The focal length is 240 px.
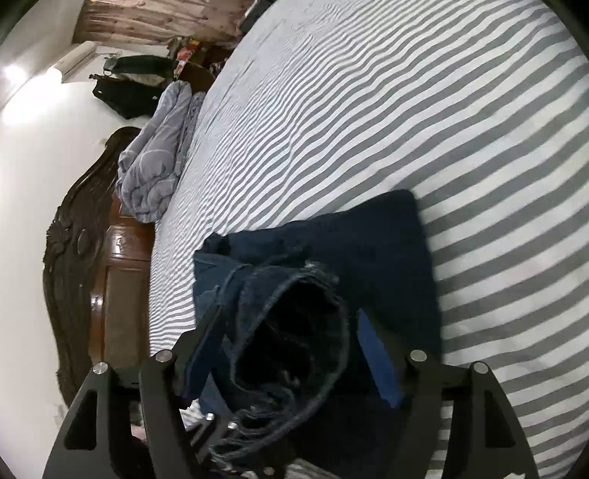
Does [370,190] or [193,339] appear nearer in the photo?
[193,339]

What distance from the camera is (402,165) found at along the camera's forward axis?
144 mm

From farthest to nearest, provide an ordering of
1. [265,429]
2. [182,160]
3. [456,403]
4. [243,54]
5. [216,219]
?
1. [182,160]
2. [243,54]
3. [216,219]
4. [265,429]
5. [456,403]

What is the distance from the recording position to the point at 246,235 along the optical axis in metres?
0.27

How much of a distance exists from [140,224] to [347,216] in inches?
60.80

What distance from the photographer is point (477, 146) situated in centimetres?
10.1

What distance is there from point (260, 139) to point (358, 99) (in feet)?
0.60

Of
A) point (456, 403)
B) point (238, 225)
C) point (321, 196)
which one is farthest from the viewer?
point (238, 225)

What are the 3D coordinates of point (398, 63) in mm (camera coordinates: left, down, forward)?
(-95, -160, 152)

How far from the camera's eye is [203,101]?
1120 mm

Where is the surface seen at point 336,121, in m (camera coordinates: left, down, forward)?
(-0.042, -0.115, 0.206)

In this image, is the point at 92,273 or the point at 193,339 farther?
the point at 92,273

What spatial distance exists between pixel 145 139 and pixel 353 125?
3.782 ft

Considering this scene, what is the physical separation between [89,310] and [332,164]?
1.47 metres

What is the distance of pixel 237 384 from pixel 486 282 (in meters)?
0.15

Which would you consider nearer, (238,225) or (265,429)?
(265,429)

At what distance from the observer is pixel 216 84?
3.079ft

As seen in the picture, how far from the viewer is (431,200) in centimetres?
12.4

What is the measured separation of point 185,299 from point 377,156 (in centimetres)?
50.9

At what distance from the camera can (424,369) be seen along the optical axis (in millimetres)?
60

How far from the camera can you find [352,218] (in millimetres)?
161

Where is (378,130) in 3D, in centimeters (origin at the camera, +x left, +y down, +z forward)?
(-6.7, -8.6, 16.4)

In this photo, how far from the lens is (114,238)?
1.16 m
